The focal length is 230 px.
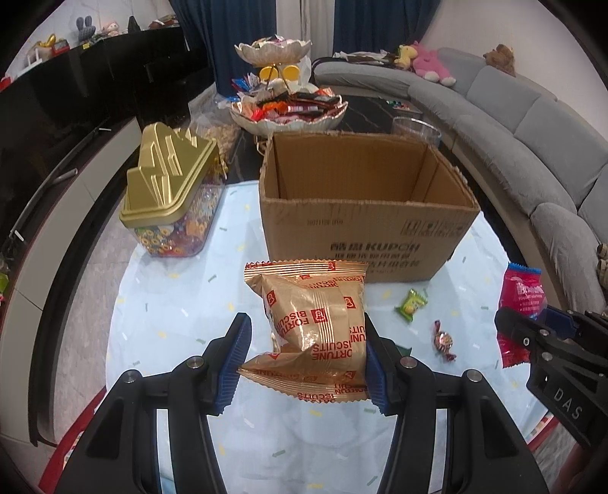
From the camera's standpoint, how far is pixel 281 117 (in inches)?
16.81

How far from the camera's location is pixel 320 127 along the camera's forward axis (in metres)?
0.427

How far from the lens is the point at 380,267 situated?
276 mm

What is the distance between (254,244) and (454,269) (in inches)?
12.90

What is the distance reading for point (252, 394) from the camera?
0.764 feet

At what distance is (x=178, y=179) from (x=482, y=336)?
1.630ft

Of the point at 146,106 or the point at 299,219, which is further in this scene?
the point at 146,106

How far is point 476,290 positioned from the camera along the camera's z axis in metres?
0.299

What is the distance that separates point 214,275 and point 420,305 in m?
0.293

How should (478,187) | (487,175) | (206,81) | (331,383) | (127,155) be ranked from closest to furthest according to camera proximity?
(331,383) < (487,175) < (478,187) < (127,155) < (206,81)

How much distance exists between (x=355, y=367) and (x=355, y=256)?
0.179 m

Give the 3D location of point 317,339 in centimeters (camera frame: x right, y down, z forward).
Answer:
(0.6, 3.1, 8.5)

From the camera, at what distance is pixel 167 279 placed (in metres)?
0.321

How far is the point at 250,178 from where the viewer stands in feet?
1.540

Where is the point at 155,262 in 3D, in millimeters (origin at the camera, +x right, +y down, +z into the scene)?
(-245, 6, 338)

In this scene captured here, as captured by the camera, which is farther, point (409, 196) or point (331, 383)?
point (409, 196)

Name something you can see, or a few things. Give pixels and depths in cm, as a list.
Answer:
- gold lid (171, 179): 27.2 cm
- tiered dish (289, 110): 42.8 cm
- small green candy (410, 304): 28.1 cm
- twisted sweet (443, 340): 24.7 cm
- gold biscuit pack (315, 323): 9.0 cm

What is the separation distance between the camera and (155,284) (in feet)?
1.035
